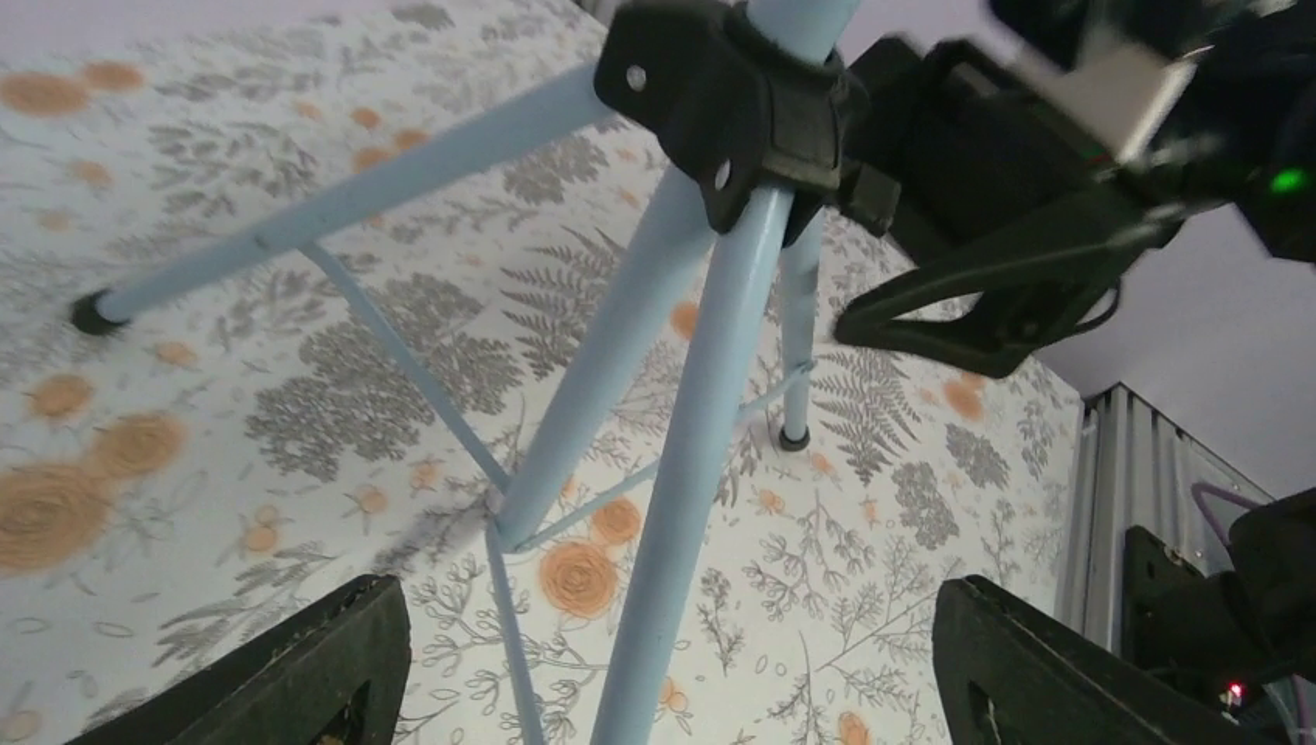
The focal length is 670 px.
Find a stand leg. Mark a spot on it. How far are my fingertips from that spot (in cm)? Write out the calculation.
Where the fingertips would meet: at (673, 613), depth ≈ 9.5 cm
Stand leg: at (747, 252), depth ≈ 14.1 cm
Ahead = object depth − fingertip depth = 14.1 − 9.5 = 4.6 cm
Right of the fingertips ≈ 1.6 cm
Down from the fingertips ≈ -5.9 cm
Total distance = √(ahead² + right² + down²) = √(4.6² + 1.6² + (-5.9)²) = 7.7 cm
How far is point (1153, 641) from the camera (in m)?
0.457
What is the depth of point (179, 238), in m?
0.356
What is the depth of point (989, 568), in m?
0.457
